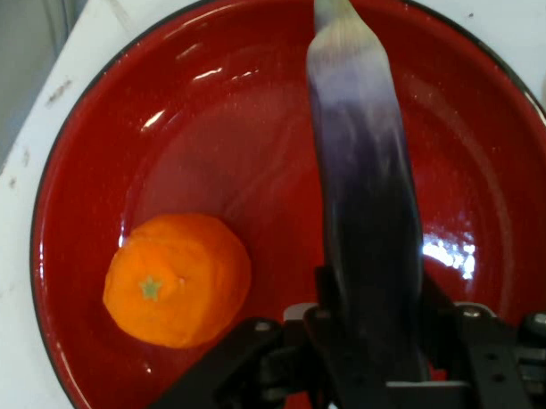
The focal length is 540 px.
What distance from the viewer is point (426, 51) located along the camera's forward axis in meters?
0.252

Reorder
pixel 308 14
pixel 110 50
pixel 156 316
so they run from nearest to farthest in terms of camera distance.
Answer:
pixel 156 316
pixel 308 14
pixel 110 50

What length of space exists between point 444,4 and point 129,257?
194 millimetres

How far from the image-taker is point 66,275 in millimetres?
265

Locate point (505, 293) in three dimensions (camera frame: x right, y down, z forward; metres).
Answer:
(0.108, 0.042, 0.254)

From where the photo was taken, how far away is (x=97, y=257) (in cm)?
28.0

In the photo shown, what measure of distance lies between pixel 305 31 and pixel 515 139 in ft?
0.363

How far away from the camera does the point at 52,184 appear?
0.839ft

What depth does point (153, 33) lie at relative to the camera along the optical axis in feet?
0.846

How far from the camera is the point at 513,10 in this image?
0.865ft

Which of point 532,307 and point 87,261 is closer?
point 532,307

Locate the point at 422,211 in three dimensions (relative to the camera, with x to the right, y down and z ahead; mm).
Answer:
(74, 4, 268)

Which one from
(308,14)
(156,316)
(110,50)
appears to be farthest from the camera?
(110,50)

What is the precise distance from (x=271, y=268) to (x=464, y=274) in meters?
0.095

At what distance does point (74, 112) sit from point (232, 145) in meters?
0.078

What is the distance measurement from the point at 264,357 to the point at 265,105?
176 mm

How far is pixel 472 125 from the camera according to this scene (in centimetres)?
25.7

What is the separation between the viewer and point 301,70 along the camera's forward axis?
0.277 metres

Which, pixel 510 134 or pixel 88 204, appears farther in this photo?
pixel 88 204

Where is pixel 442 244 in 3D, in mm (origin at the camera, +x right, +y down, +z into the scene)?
(83, 20, 265)

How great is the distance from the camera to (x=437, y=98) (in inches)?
10.39

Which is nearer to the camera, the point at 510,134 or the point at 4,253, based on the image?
the point at 510,134

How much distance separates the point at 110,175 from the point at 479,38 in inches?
7.75
